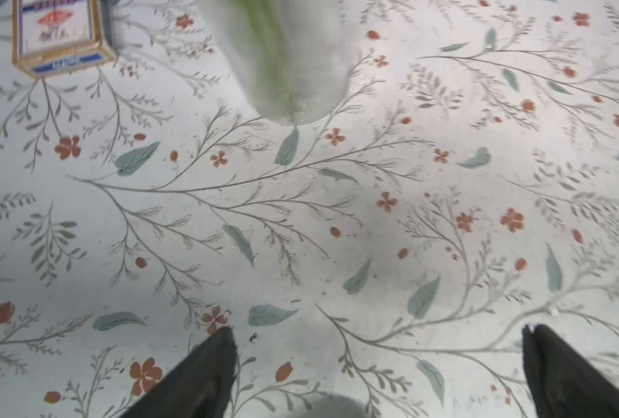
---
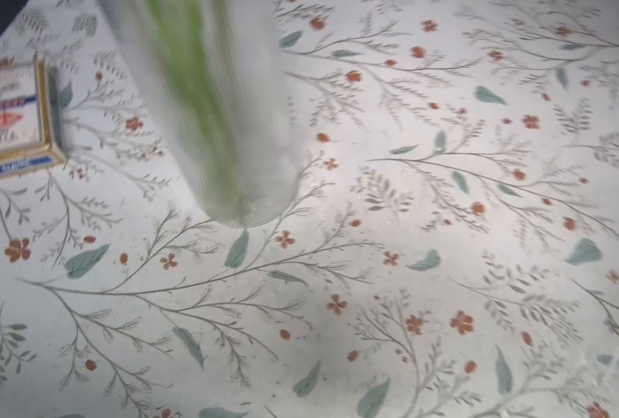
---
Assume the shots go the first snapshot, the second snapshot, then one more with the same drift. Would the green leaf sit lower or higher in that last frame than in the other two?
lower
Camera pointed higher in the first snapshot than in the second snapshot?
no
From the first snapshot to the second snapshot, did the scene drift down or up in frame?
down
